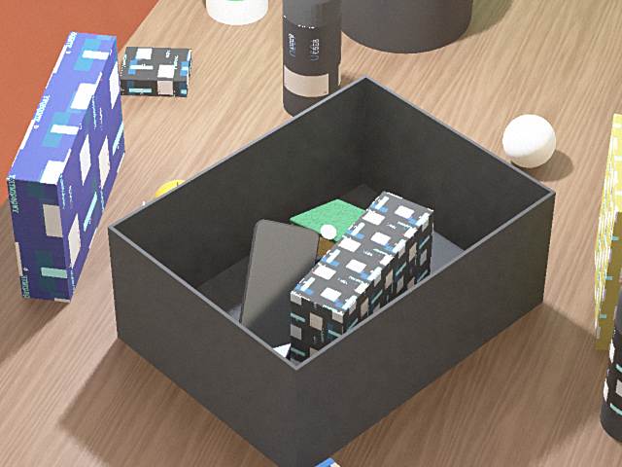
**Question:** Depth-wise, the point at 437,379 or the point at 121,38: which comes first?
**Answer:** The point at 437,379 is nearer the lens.

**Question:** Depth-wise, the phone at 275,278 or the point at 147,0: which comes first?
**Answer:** The phone at 275,278 is nearer the lens.

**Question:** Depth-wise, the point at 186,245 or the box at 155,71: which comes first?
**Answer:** The point at 186,245 is nearer the lens.

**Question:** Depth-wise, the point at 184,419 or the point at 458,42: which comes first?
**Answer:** The point at 184,419 is nearer the lens.

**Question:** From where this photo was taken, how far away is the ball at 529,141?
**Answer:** Somewhere near 2.35 m.

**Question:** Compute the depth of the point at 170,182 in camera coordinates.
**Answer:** About 2.29 m from the camera.

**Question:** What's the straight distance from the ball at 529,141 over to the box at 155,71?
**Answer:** Approximately 0.51 m.

